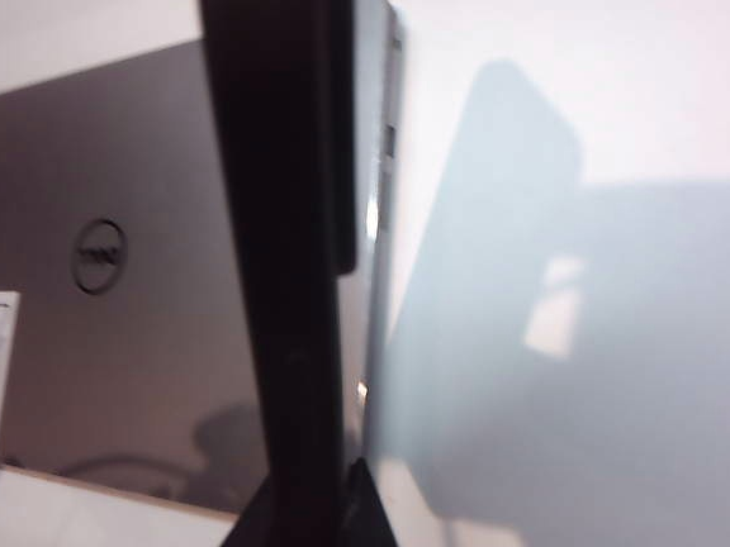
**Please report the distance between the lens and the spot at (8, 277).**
From where the picture was taken, the spot at (8, 277) is about 34.3 centimeters away.

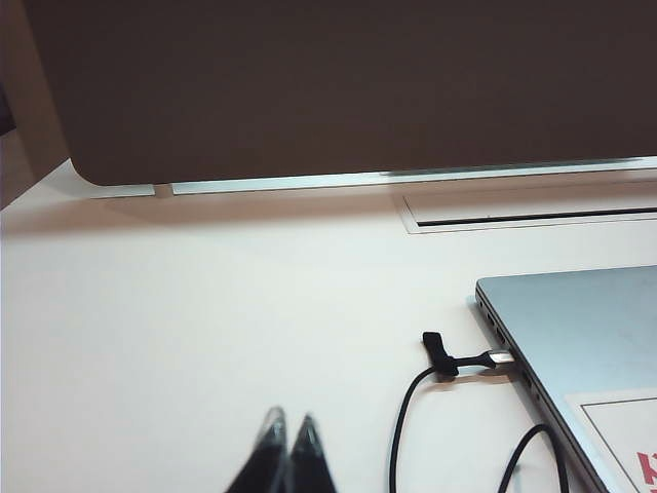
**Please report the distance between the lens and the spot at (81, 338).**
From where the picture was taken, the spot at (81, 338) is about 37.2 centimeters away.

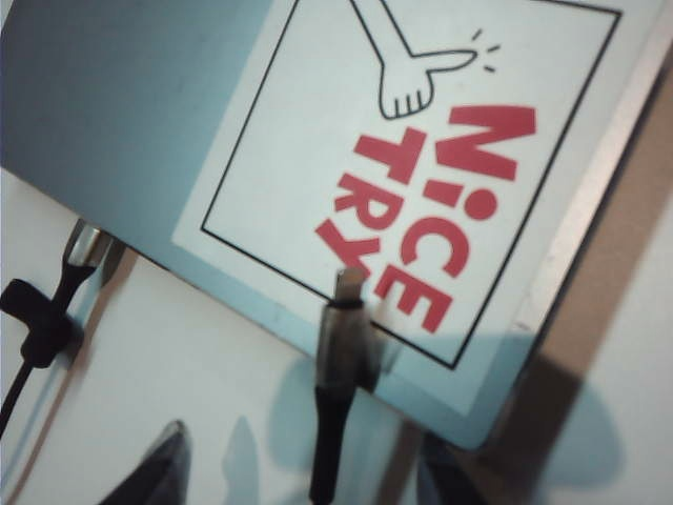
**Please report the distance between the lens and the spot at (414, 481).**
From where the picture was taken, the spot at (414, 481) is about 11.5 centimeters away.

